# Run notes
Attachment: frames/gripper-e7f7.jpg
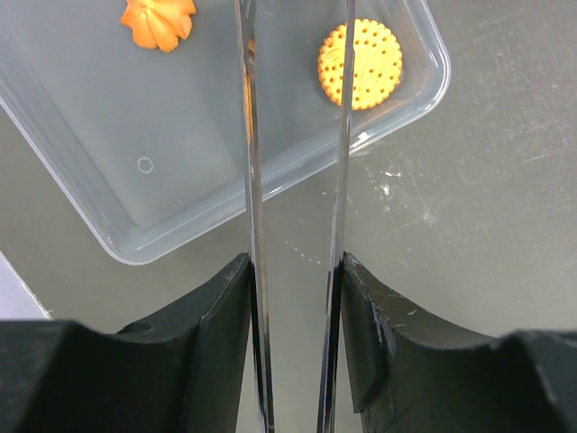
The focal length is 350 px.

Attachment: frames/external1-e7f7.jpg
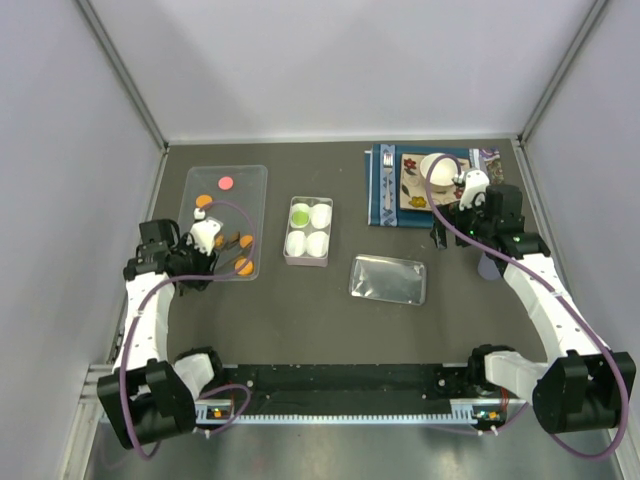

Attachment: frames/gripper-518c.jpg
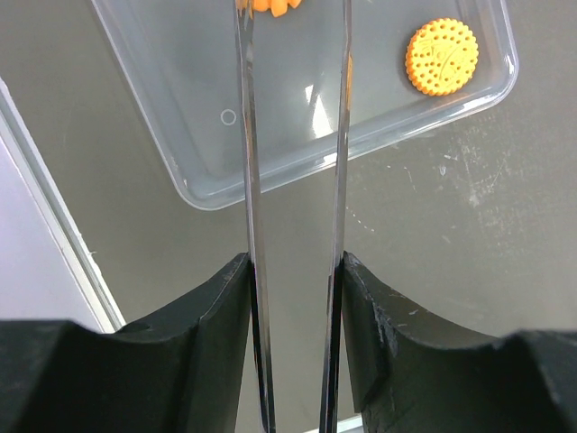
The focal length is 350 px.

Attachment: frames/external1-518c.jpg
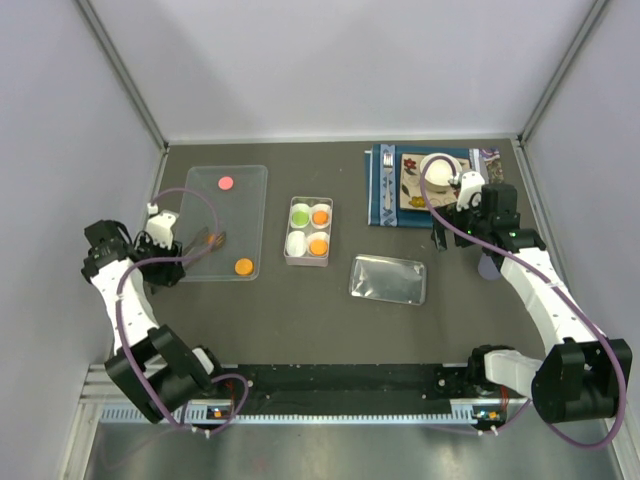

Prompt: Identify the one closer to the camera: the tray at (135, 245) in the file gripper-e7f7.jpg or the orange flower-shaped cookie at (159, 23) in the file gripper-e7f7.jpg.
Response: the orange flower-shaped cookie

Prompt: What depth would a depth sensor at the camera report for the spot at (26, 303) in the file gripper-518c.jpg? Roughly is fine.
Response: 28 cm

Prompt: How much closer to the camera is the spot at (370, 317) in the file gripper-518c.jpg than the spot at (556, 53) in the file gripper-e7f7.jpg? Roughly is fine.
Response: 11 cm

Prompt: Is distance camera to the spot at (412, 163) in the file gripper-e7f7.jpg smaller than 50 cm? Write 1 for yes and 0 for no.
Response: 1

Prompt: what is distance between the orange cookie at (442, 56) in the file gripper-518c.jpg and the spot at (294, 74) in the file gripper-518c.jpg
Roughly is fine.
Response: 10 cm

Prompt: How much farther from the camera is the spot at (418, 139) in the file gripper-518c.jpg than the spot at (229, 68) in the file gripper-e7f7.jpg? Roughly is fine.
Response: 4 cm

